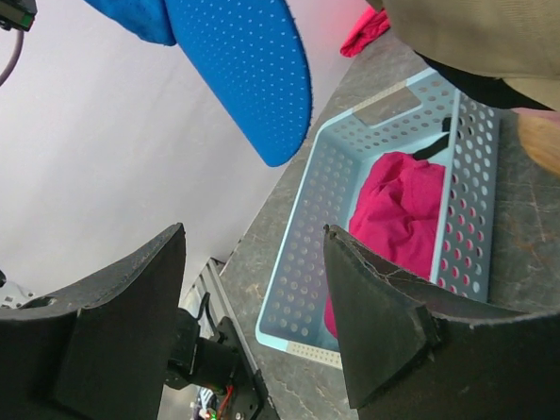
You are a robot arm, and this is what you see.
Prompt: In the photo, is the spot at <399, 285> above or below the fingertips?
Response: below

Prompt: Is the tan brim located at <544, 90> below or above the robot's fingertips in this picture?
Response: above

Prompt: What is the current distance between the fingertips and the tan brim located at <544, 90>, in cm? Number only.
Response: 15.6

